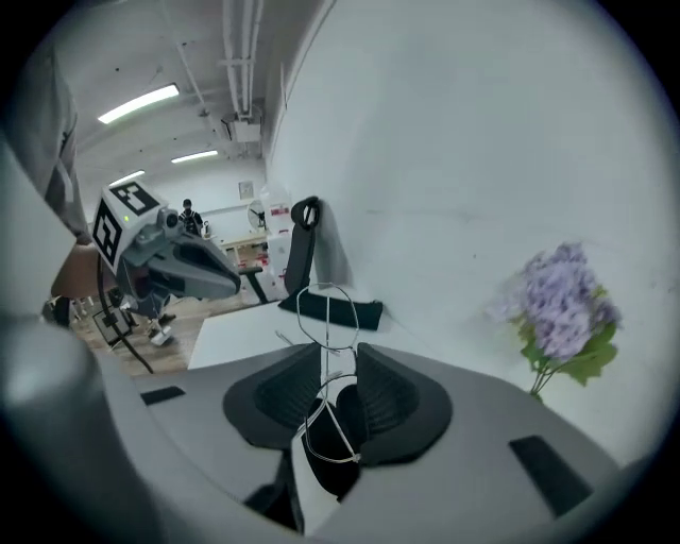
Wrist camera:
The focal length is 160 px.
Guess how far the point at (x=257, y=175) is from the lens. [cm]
The point at (x=257, y=175) is at a depth of 408.8 centimetres.

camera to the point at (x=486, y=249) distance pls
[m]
The z-distance from the camera to the point at (x=486, y=249) is 0.212 metres.

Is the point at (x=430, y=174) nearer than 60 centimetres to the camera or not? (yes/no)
yes

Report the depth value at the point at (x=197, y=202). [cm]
Looking through the camera, the point at (x=197, y=202) is about 348.4 centimetres away.

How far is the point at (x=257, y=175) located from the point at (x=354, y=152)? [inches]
Measured point to point, the point at (x=257, y=175) and the point at (x=354, y=152) are 198.8 inches apart.

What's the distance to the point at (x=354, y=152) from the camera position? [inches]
The point at (x=354, y=152) lies at roughly 17.9 inches from the camera.

